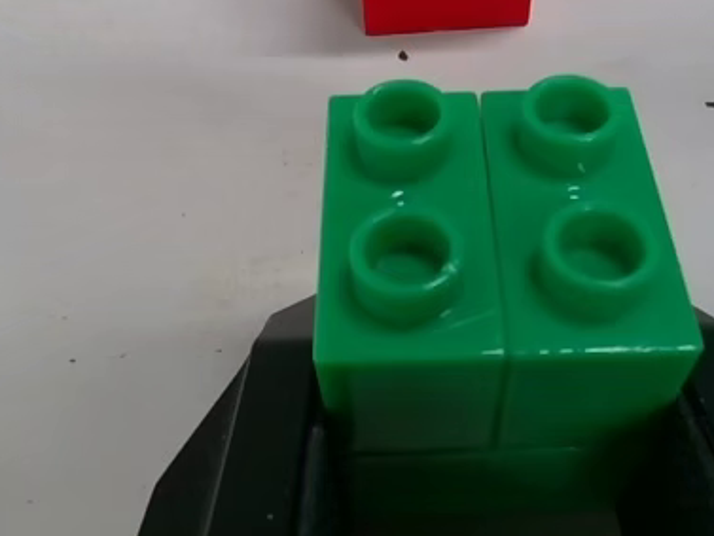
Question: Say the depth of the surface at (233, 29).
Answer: 15.2 centimetres

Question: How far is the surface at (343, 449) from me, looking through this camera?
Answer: 7.6 centimetres

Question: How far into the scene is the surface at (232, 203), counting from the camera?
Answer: 12.3 centimetres

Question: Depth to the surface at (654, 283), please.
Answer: 6.7 centimetres

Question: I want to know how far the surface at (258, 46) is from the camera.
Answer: 14.8 centimetres

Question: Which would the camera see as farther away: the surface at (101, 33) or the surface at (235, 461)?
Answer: the surface at (101, 33)

